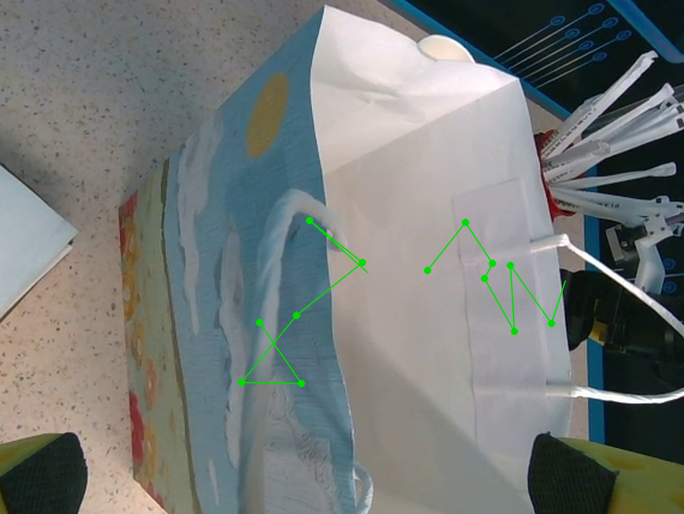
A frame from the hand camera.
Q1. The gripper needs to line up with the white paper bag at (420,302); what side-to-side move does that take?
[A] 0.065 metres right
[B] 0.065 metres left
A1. A

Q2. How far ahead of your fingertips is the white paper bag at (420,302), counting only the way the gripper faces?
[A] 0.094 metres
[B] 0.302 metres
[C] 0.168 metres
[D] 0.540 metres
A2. C

